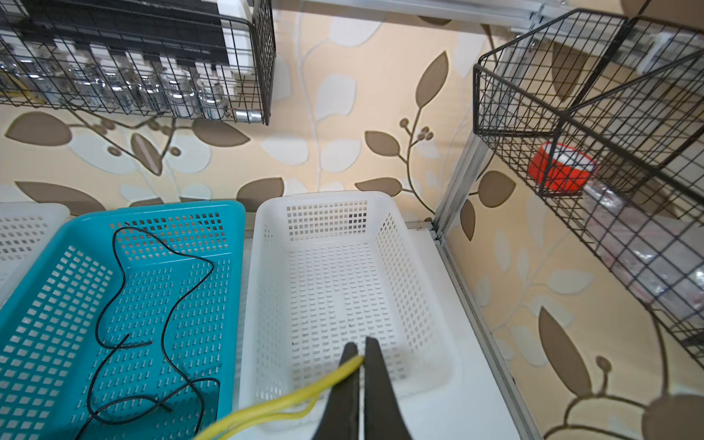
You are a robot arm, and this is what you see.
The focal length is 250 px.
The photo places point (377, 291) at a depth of 47.1 centimetres.
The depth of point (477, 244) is 54.0 centimetres.
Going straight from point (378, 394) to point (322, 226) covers 46.0 centimetres.
